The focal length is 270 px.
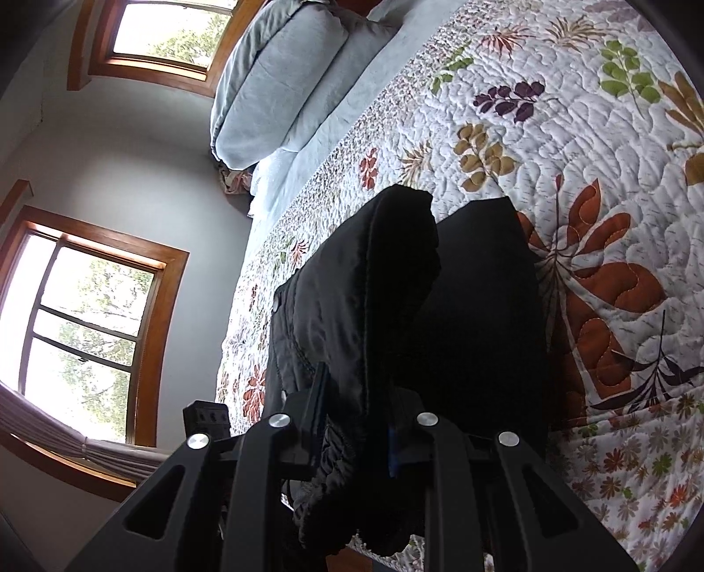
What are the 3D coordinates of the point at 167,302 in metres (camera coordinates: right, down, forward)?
(-1.174, 0.021, 1.446)

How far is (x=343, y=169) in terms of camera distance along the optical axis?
0.54 metres

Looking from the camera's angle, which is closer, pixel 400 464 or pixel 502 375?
pixel 400 464

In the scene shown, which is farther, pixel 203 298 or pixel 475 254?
pixel 203 298

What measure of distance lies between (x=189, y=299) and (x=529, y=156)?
1.84m

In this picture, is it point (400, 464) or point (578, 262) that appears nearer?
point (400, 464)

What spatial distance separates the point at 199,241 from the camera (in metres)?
1.71

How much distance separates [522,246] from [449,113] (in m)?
0.22

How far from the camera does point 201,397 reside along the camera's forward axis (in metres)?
1.39

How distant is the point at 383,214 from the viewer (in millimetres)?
112

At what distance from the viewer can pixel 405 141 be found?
0.33m

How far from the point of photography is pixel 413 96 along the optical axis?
34.9cm

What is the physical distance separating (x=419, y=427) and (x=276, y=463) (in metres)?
0.04

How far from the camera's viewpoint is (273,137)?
0.81 m

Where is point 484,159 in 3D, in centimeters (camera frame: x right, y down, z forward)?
(11.8, -12.5, 19.6)

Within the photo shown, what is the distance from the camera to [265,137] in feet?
2.62

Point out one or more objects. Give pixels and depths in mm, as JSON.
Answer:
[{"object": "pants", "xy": [396, 281], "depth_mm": 114}]

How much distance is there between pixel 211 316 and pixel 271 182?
1008mm
